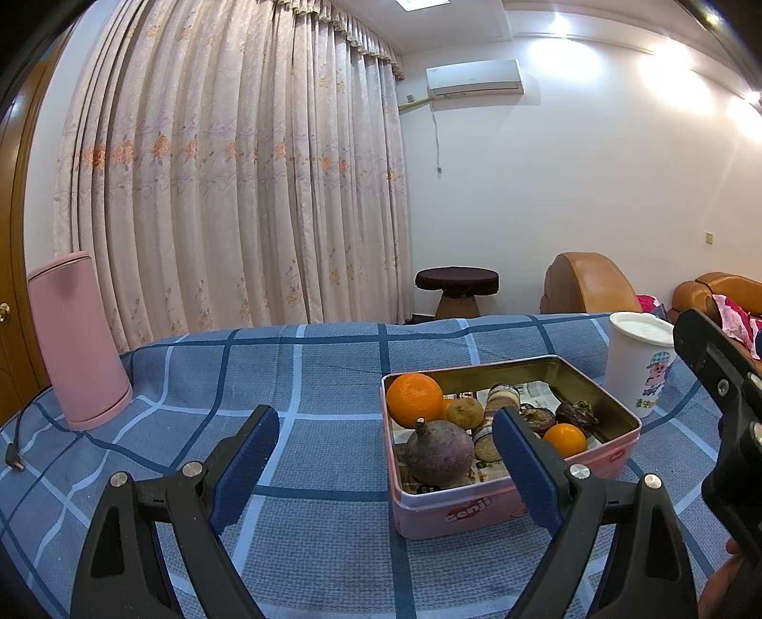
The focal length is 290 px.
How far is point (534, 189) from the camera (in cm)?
193.6
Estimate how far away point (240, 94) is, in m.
0.912
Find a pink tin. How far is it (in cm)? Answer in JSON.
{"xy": [456, 510], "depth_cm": 14.4}
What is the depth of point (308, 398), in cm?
31.5
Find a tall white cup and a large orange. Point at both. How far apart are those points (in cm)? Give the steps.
Tall white cup: pixel (628, 385), depth ~ 22.0 cm
Large orange: pixel (414, 396), depth ~ 22.1 cm
Difference in the image plane ~ 23.0 cm
Depth difference = 22.1 - 22.0 = 0.1 cm
Straight-line distance = sqrt(difference in the image plane**2 + depth difference**2) = sqrt(23.0**2 + 0.1**2) = 23.0 cm
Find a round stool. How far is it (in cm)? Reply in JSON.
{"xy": [458, 284], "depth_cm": 195.0}
